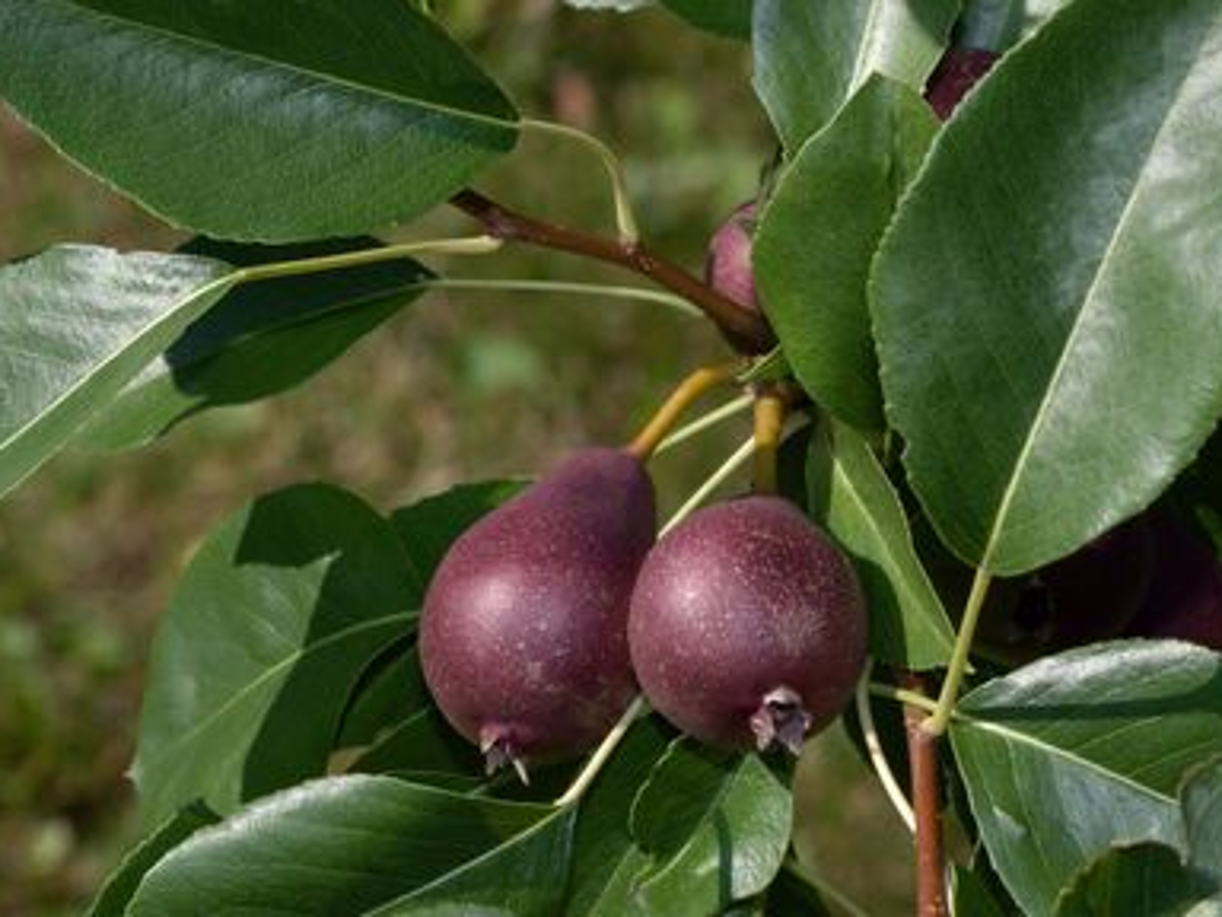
1. Along whichever side is longest, how long is the cluster of pear near (638, 619), in mm?
about 66 mm
2. Could you tell me whether the unripe pear near (542, 612) would fit into a gap 62 mm wide? (yes/no)
yes
3. Width of the thin twig near (628, 259) please. I need it in mm.
about 4 mm
